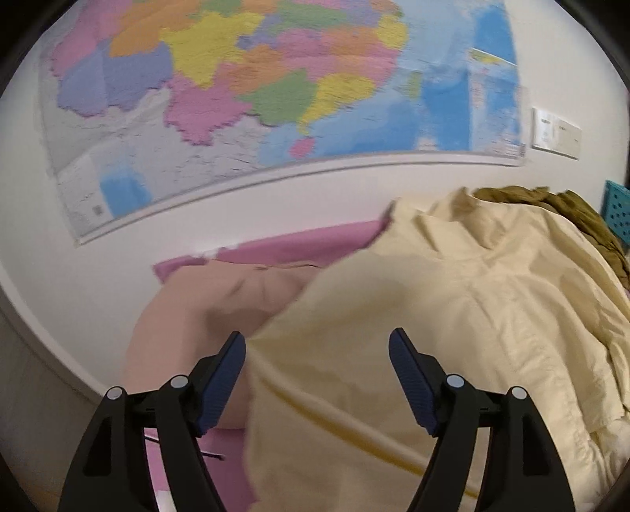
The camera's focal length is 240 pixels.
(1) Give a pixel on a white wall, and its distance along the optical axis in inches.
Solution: x=118, y=284, 17.5 inches
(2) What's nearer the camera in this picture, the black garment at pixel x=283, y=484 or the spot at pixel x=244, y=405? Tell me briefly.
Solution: I can't spot any black garment.
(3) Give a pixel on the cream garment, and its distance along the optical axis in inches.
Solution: x=453, y=335, 8.6 inches
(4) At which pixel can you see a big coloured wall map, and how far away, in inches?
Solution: x=256, y=91, 9.8 inches
